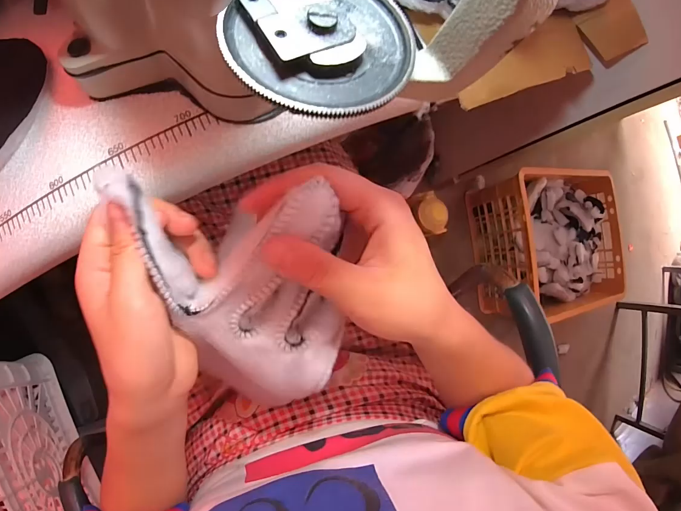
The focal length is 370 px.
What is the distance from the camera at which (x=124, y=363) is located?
0.153 meters

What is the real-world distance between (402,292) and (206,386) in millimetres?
277

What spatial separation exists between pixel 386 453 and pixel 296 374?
9.7 centimetres

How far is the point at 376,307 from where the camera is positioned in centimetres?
18.2

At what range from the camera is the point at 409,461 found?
227mm

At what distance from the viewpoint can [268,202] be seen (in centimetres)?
18.3

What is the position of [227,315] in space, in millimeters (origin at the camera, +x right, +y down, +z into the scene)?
(-59, 31, 187)

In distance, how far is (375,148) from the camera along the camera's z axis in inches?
34.57

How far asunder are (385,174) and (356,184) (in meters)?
0.771

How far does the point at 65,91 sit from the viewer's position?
0.649 feet

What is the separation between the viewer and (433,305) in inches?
7.66

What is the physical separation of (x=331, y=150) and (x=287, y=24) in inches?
13.18

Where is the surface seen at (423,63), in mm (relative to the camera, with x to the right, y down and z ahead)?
(31, -65, 114)

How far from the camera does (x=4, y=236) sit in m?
0.186

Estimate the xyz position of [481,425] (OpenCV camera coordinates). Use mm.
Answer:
(123, 133, 270)

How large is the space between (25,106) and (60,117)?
0.030m

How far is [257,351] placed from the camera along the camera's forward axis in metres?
0.201
